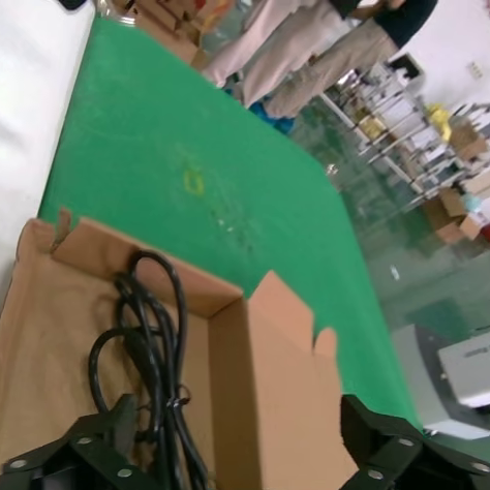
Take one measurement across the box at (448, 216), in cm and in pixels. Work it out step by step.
Actual span ≈ 59.8 cm
Endpoints: (436, 197), (463, 238)
Span in pixels = √((463 − 436)² + (238 − 197)²) = 49 px
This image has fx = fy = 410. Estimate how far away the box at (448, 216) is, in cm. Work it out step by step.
Depth = focal length × actual span ÷ span in pixels = 410 × 59.8 ÷ 49 = 500.4 cm
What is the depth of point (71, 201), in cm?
38.1
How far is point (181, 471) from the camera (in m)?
0.27
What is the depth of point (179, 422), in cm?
29.7
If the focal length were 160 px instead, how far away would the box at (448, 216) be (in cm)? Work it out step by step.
Depth = focal length × actual span ÷ span in pixels = 160 × 59.8 ÷ 49 = 195.3 cm
